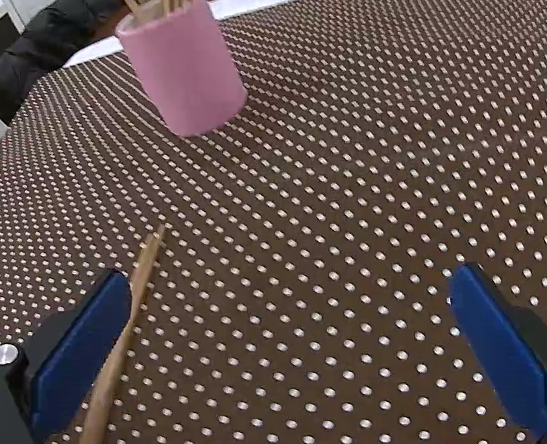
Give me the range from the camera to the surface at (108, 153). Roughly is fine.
About 37 cm
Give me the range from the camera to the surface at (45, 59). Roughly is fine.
About 69 cm
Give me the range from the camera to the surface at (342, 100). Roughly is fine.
About 31 cm
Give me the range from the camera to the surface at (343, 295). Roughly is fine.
About 21 cm
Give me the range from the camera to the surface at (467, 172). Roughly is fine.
About 23 cm
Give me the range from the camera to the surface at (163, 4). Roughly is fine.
About 31 cm
